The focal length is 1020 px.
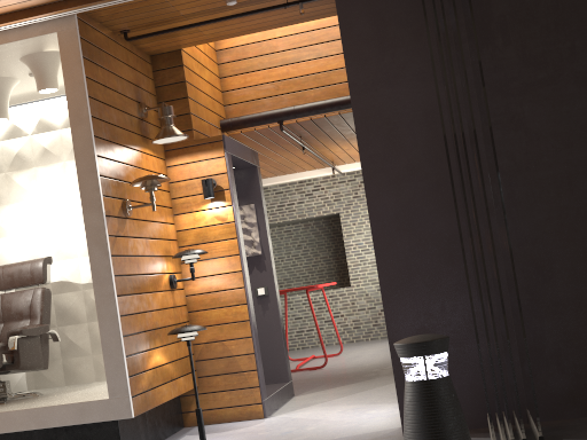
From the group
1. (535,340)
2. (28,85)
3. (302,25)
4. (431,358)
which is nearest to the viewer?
(431,358)

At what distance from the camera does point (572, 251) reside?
6.24m

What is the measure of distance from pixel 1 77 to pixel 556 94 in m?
4.01

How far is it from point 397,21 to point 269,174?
723 centimetres

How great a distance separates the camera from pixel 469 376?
6309 mm

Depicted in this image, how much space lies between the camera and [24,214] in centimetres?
841

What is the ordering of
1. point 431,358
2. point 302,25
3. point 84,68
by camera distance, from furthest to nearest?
point 302,25 → point 84,68 → point 431,358

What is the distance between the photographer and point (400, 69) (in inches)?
254

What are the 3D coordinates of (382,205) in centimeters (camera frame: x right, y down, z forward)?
(55, -9, 643)

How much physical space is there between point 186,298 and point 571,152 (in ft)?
11.0

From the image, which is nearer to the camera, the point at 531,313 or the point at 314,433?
the point at 531,313

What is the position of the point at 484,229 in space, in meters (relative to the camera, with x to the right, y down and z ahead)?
(1.11, 0.06, 6.09)

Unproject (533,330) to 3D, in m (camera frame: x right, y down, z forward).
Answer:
(1.43, 0.67, 6.26)

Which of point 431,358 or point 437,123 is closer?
point 431,358

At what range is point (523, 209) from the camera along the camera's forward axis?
6297mm

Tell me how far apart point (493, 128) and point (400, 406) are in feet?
5.88

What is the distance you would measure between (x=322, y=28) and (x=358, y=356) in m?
4.94

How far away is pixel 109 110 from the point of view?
7.05 meters

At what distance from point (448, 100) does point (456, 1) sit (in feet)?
4.64

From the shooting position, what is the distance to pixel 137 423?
278 inches

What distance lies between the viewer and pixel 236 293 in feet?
26.8

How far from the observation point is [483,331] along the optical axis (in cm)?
607

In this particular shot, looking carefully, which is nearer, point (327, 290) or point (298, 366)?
point (298, 366)
